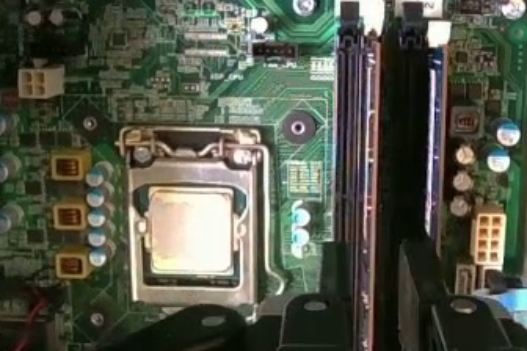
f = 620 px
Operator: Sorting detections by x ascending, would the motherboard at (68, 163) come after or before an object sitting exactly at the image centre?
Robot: Before.
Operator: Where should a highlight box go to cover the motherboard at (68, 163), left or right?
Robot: Left.
